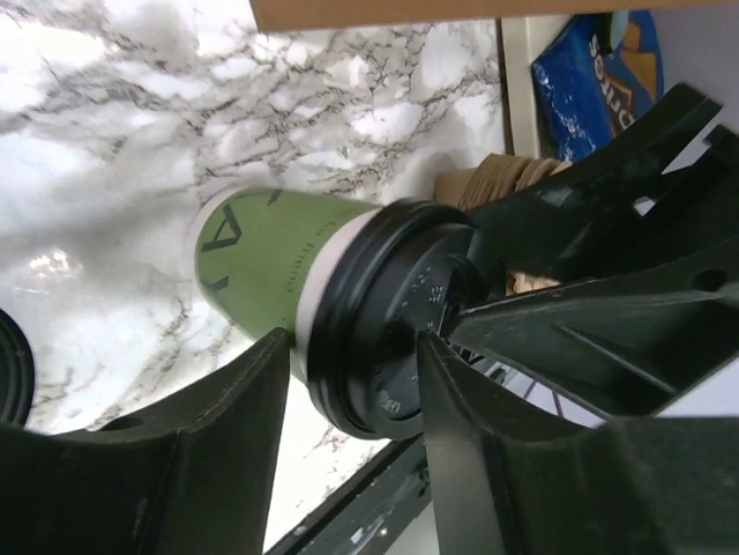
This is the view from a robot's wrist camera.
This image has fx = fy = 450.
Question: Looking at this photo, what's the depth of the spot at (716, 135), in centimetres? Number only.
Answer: 18.1

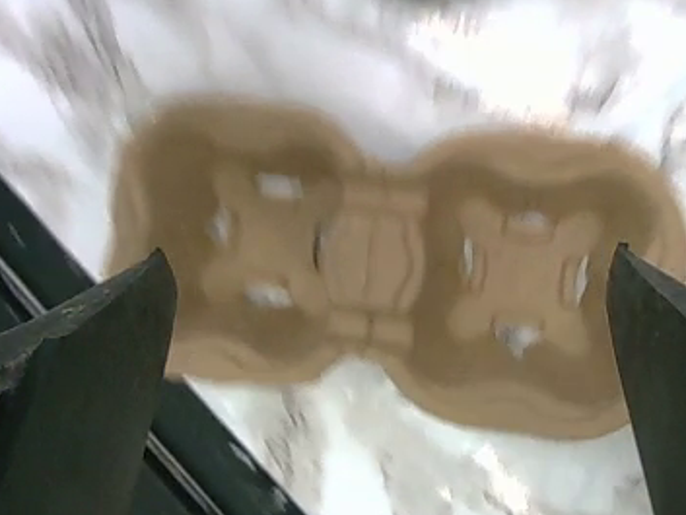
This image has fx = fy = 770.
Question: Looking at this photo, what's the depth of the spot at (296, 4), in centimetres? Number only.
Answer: 32.5

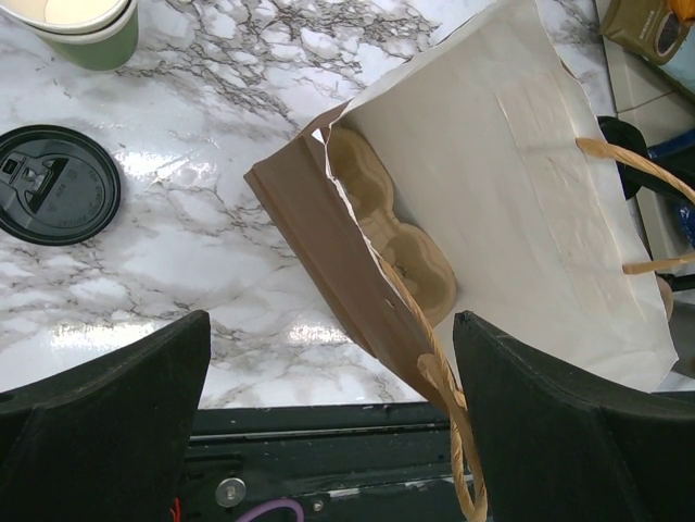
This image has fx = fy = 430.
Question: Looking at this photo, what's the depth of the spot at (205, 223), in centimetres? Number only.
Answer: 39.6

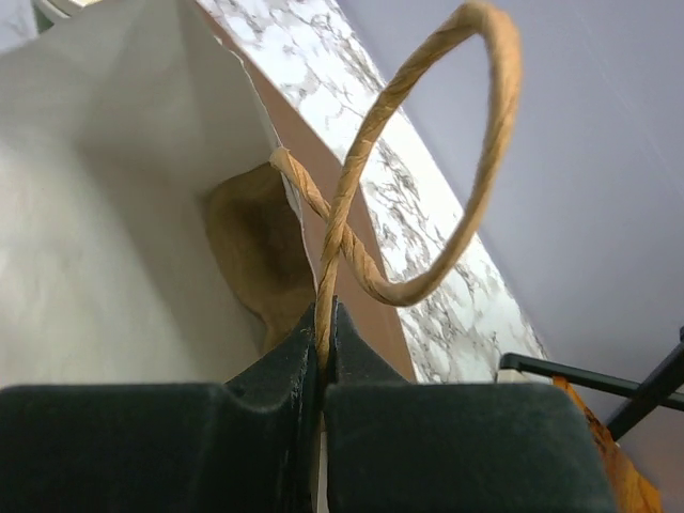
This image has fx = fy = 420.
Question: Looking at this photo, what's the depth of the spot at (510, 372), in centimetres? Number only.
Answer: 52.3

